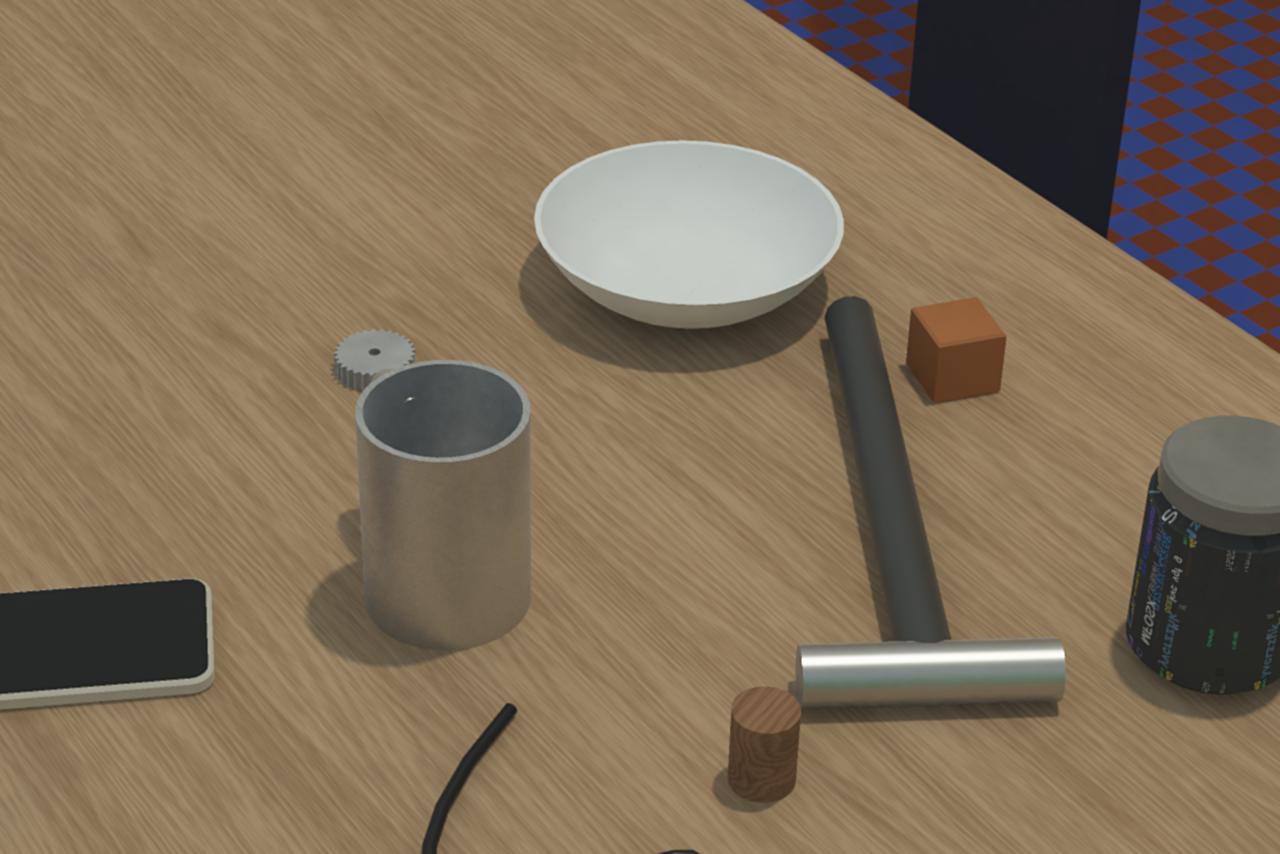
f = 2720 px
Input: For this image, determine the depth of the hammer at (x=906, y=570).
Output: Approx. 117.9 cm
Input: How far does the gear at (x=370, y=356) lie from the point of view of this shot?
Output: Approx. 132.8 cm
Input: Let me know the depth of point (x=404, y=601).
Output: Approx. 115.7 cm
Input: Which is the closer of the two, the cube at (x=955, y=349) or the jar at (x=1211, y=558)?
Output: The jar
Input: Compute the depth of point (x=53, y=772) in camera coordinates.
Output: Approx. 110.3 cm
